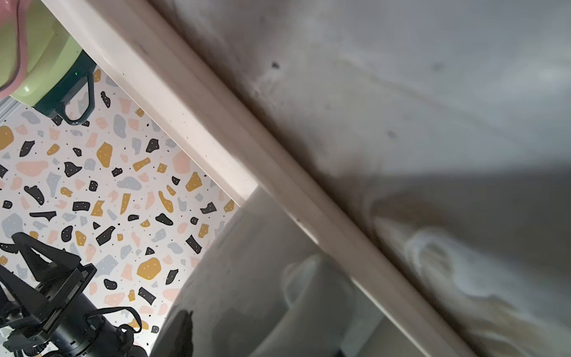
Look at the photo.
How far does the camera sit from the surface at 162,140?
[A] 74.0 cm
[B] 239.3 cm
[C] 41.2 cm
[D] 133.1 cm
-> A
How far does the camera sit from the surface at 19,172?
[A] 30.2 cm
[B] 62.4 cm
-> B
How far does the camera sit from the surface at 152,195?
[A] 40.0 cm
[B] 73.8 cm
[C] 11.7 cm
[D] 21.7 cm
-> B
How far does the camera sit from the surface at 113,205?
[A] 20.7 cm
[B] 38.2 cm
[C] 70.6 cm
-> C
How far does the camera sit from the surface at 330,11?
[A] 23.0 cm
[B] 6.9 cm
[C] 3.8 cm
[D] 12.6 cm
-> C
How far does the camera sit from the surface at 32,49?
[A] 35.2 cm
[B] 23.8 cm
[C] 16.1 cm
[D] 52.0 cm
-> B
